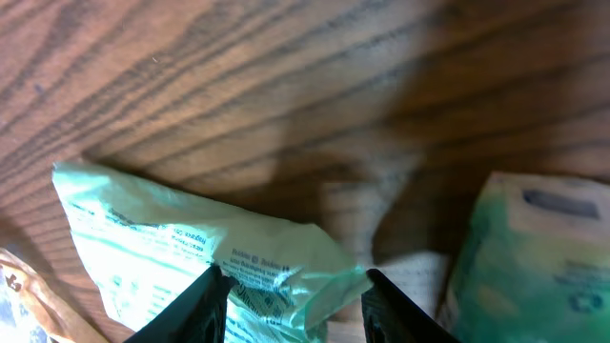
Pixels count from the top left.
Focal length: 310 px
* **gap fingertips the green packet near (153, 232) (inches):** 2.1
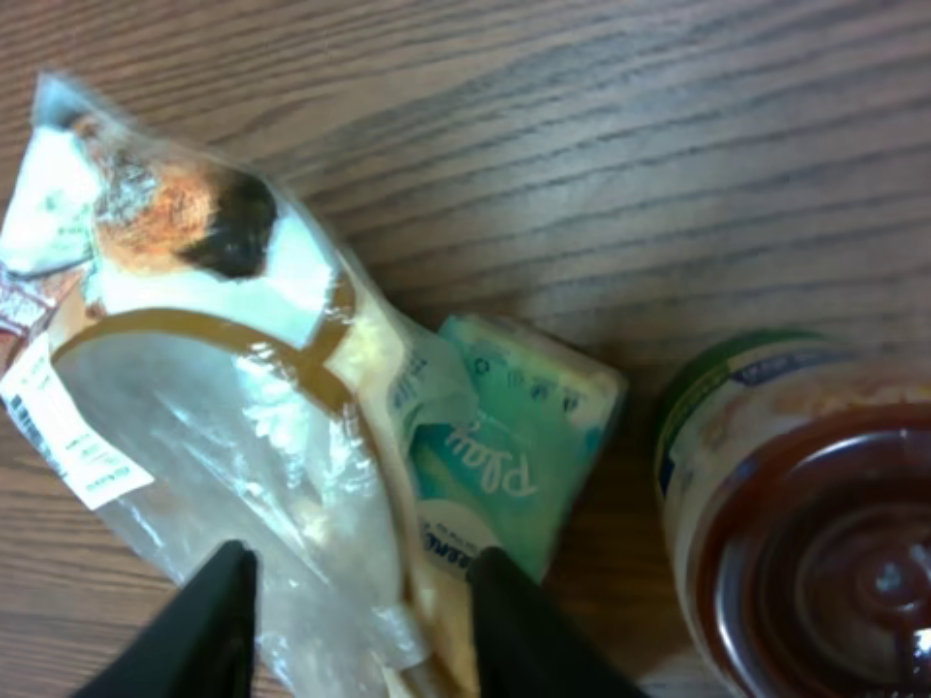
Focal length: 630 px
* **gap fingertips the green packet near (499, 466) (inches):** 3.2
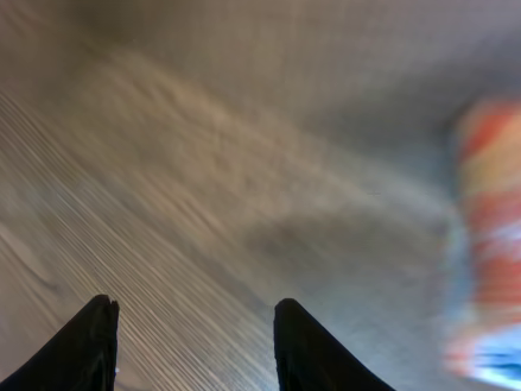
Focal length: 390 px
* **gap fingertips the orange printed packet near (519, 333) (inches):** 4.1
